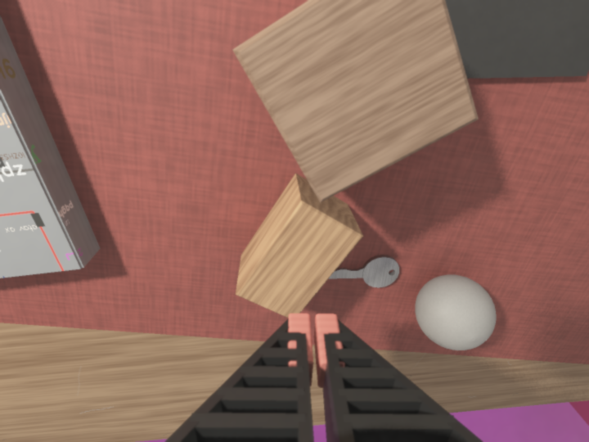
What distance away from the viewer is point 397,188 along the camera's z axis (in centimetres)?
16.9

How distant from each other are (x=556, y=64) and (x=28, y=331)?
305 millimetres

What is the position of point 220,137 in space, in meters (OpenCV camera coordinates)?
(-0.034, -0.038, 0.152)

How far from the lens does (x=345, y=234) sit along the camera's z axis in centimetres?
13.9

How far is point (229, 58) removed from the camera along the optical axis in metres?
0.138

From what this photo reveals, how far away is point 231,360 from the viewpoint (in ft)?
0.717

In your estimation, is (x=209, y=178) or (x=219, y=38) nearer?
(x=219, y=38)

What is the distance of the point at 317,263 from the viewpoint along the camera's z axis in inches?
5.71

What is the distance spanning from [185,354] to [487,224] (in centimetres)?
19.7

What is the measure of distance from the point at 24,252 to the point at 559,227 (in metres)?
0.273

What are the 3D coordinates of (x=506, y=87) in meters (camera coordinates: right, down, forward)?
(0.095, -0.060, 0.150)

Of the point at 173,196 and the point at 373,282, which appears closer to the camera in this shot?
the point at 173,196

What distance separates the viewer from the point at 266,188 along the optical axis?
0.165 m

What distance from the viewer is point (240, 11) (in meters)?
0.130

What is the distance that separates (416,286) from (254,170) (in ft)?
0.387

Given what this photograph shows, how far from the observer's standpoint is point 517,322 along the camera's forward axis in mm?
218
